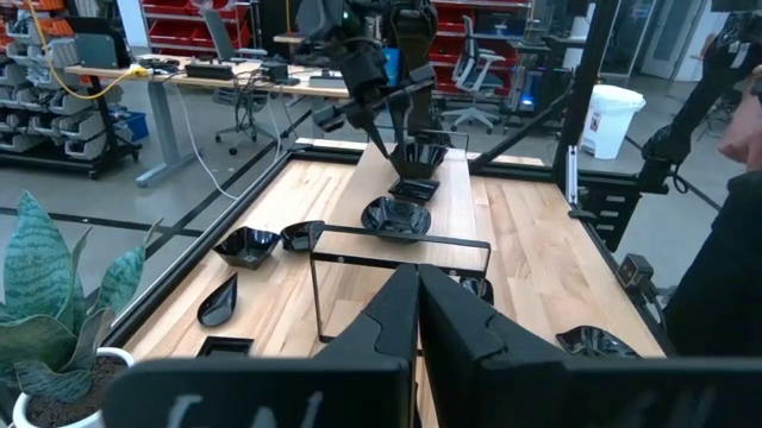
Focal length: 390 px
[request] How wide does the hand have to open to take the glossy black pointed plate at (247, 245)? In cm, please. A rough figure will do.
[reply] About 8 cm, judging by the image.
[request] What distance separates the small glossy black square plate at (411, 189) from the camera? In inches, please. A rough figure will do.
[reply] Around 22 in.
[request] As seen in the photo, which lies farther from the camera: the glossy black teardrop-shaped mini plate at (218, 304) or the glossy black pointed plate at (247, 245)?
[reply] Probably the glossy black pointed plate.
